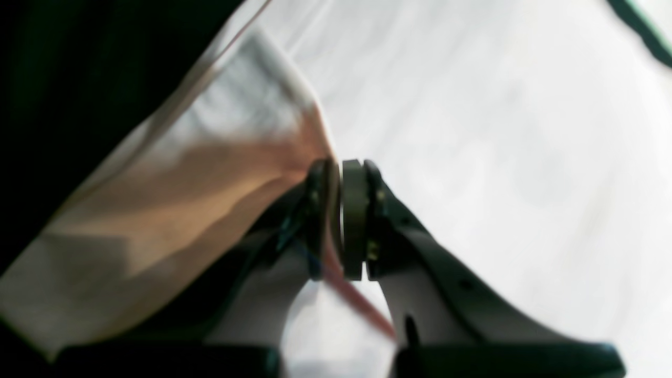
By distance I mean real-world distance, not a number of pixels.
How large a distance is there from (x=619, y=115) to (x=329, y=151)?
0.226 meters

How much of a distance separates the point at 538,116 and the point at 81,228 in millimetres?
252

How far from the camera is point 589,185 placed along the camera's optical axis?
185mm

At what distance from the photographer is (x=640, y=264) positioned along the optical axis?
0.596 feet

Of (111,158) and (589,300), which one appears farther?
(589,300)

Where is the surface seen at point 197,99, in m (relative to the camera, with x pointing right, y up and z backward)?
(-0.067, 0.043, -0.132)

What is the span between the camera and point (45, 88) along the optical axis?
0.107 metres

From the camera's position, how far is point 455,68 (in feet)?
0.586

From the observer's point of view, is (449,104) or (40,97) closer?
(40,97)

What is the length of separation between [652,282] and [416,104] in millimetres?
194

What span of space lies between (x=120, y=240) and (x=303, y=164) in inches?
3.16

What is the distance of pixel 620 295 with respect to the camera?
0.564 feet

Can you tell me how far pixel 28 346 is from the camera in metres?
0.094

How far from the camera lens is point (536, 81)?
7.67 inches

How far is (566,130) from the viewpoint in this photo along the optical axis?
191 mm

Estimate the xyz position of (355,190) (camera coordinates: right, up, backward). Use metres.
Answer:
(0.005, 0.001, -0.101)
